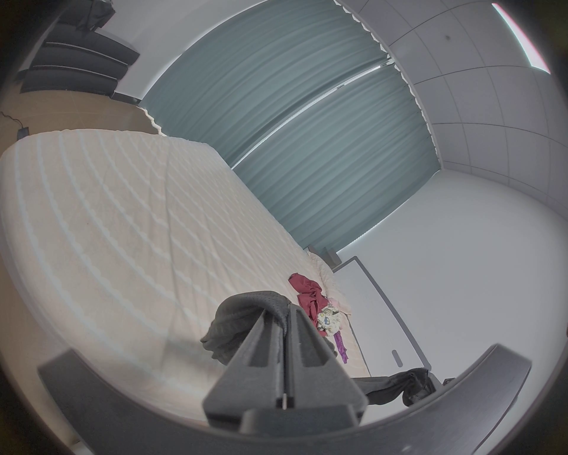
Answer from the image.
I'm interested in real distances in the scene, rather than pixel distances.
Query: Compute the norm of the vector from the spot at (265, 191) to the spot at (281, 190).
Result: approx 0.19 meters
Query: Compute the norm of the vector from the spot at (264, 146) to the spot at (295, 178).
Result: approx 0.51 meters
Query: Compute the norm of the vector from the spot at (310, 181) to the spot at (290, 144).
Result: approx 0.48 meters
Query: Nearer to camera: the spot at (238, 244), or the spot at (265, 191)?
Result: The spot at (238, 244) is the nearer one.
